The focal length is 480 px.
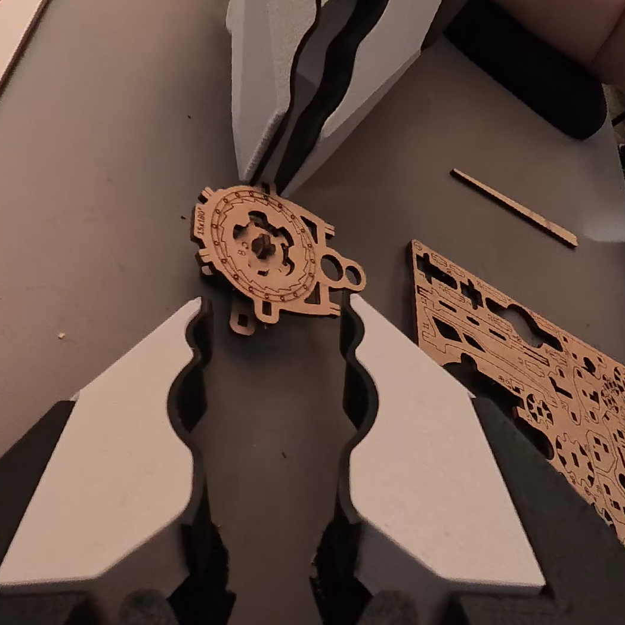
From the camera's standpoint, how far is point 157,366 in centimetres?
10.0

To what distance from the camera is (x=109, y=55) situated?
18.0 cm

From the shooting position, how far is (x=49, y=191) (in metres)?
0.147

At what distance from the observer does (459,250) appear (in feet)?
0.823

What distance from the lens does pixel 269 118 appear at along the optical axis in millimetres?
150

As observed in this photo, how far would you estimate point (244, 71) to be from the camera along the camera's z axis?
5.81 inches

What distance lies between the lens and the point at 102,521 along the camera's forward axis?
0.066 meters
